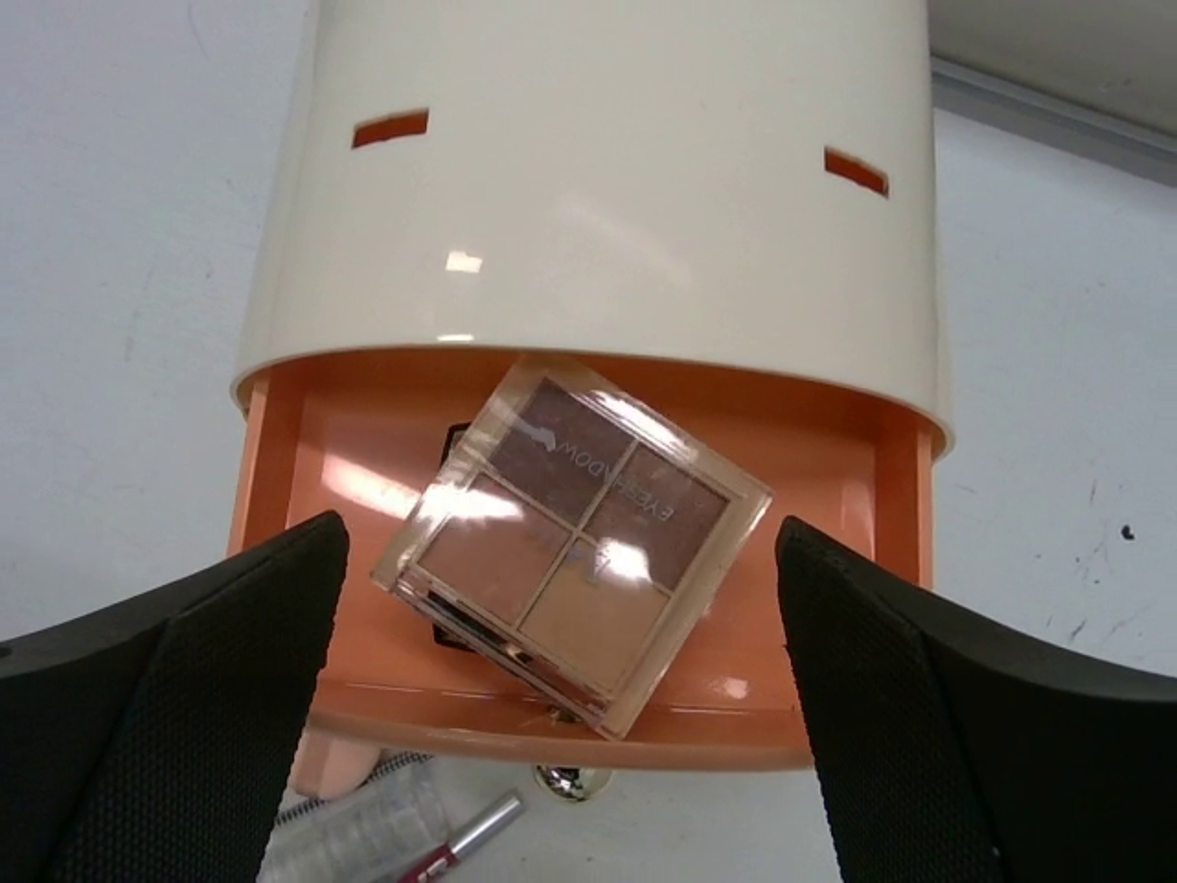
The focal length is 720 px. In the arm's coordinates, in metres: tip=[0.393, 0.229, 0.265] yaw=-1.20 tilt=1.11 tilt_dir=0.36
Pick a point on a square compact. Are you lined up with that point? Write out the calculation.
Square compact: at (574, 538)
Where the gripper would land if lowered straight down: (559, 540)
Gap right in the picture ≈ 0.004 m
Gap up in the picture ≈ 0.001 m
Picture right, in the arm's axes = (cos(yaw), sin(yaw)) = (cos(-1.20), sin(-1.20)) = (0.362, -0.932)
Picture up, in the arm's axes = (-sin(yaw), cos(yaw)) = (0.932, 0.362)
Move = gap right * picture right + gap up * picture up = 0.004 * (0.362, -0.932) + 0.001 * (0.932, 0.362) = (0.002, -0.003) m
Target = tip + move = (0.393, 0.229) + (0.002, -0.003) = (0.395, 0.226) m
Distance to move = sqrt(0.002^2 + (-0.003)^2) = 0.004 m
Lined up (within 0.02 m)? 0.004 < 0.02, so yes
